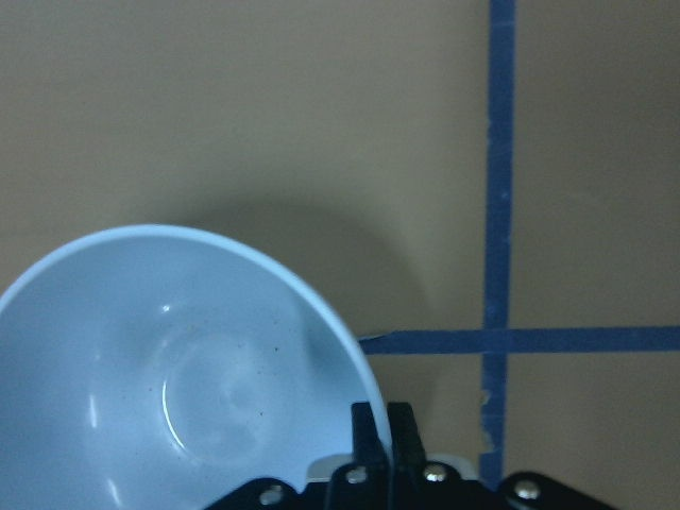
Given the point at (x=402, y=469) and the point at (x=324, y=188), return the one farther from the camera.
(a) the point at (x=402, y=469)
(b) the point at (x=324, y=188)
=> b
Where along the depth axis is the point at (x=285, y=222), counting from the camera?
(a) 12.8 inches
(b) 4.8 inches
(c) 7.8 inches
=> c
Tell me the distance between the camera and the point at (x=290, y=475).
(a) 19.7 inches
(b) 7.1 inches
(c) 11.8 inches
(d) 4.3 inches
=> b
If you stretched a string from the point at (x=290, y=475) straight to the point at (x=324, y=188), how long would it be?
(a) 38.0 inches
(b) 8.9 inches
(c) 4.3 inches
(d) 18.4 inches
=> c
